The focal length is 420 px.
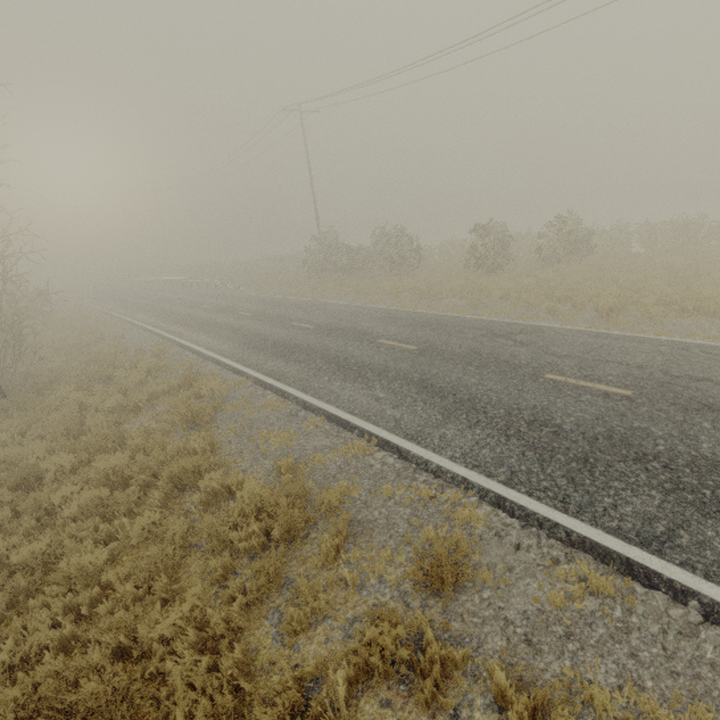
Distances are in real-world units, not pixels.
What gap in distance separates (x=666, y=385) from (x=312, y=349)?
9.82 meters

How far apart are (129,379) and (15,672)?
375 inches

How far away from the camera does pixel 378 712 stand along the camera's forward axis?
4.02 meters

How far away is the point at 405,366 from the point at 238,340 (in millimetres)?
8705

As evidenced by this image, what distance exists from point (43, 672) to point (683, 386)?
405 inches

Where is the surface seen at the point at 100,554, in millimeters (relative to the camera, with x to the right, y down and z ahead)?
(-3621, 2711, 6313)

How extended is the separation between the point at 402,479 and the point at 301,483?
168 centimetres

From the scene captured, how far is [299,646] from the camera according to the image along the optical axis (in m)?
4.80

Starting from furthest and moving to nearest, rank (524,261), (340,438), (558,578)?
(524,261), (340,438), (558,578)

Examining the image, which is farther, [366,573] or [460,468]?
[460,468]

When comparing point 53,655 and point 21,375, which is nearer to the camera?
point 53,655

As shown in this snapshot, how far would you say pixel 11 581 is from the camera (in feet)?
21.3

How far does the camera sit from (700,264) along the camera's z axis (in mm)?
16030

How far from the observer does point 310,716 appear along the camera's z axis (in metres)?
3.95

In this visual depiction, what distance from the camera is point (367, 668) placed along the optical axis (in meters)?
4.25

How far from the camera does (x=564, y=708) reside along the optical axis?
3723 mm

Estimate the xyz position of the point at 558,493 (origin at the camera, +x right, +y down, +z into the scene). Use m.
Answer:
(2.77, 1.85, 5.86)

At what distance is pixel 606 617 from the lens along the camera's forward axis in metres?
4.35

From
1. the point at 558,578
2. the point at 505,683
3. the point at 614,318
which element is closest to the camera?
the point at 505,683

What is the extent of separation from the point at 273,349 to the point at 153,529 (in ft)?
28.5

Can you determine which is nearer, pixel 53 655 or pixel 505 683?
pixel 505 683

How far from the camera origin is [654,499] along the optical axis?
5.38m

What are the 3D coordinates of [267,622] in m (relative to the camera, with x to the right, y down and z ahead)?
(-1.07, 3.04, 5.18)
